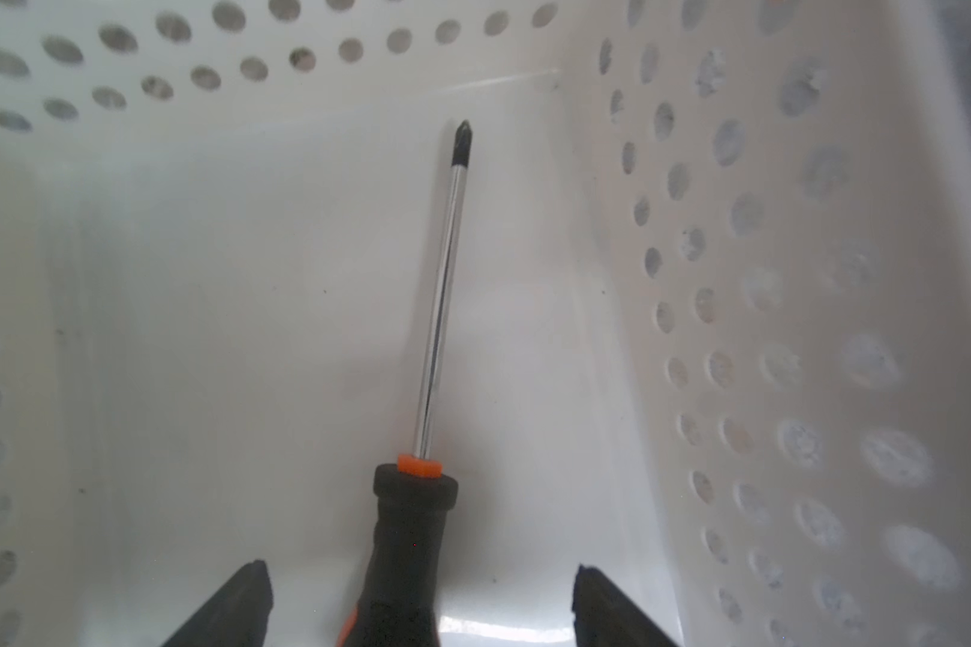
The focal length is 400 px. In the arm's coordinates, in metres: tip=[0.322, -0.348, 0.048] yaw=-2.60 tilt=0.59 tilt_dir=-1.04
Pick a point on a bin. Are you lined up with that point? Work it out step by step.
Bin: at (766, 282)
Where the gripper would land: (428, 533)
Gap right in the image ~ 0.070 m
Gap up in the image ~ 0.060 m
Image right, in the arm's axes = (cos(yaw), sin(yaw)) = (cos(-2.60), sin(-2.60)) = (-0.857, -0.516)
Image up, in the arm's axes = (-sin(yaw), cos(yaw)) = (0.516, -0.857)
Move = gap right * image right + gap up * image up = 0.070 * (-0.857, -0.516) + 0.060 * (0.516, -0.857) = (-0.029, -0.088) m
Target = tip + move = (0.322, -0.348) + (-0.029, -0.088) = (0.293, -0.436) m
Length of the move = sqrt((-0.029)**2 + (-0.088)**2) = 0.093 m
Lined up (within 0.02 m)? 0.093 >= 0.02, so no
